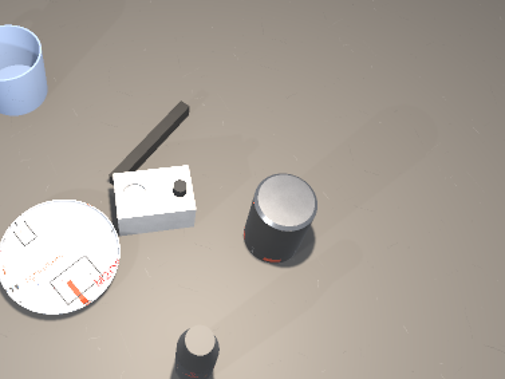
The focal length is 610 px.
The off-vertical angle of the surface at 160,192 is 90 deg.
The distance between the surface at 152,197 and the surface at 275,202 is 157 mm.
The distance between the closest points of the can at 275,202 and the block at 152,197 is 65 mm.
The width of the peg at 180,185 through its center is 17 mm.
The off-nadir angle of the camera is 29 deg.
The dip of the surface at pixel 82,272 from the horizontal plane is 0 deg.
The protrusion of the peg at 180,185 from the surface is 15 mm.
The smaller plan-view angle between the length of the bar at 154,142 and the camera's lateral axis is 56 deg.
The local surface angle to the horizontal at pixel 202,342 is 0 deg.
